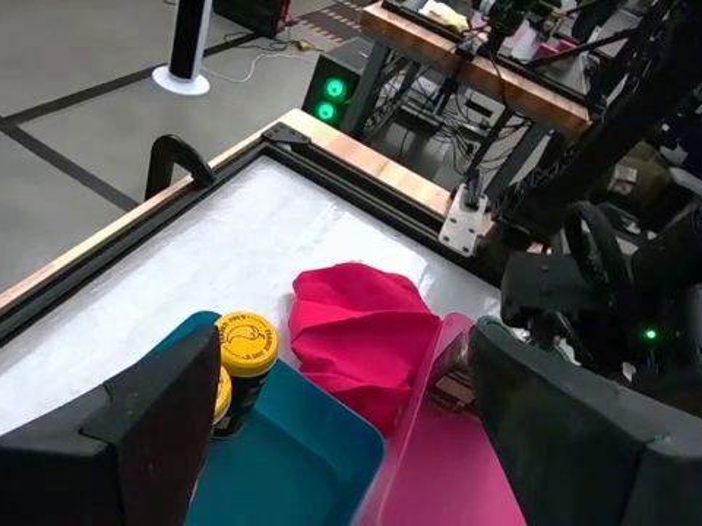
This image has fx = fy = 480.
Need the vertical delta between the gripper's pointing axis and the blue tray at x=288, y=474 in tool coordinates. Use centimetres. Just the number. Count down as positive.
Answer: 23.5
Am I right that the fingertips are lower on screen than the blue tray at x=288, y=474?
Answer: no
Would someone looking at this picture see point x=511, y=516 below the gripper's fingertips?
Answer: yes
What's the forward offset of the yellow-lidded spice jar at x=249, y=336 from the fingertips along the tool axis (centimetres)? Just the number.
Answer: 19.9
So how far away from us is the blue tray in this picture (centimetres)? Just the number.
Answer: 38.6
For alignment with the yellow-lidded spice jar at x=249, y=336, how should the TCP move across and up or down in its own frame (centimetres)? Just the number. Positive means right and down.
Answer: [-5.0, 10.4]
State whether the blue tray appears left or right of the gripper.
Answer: left
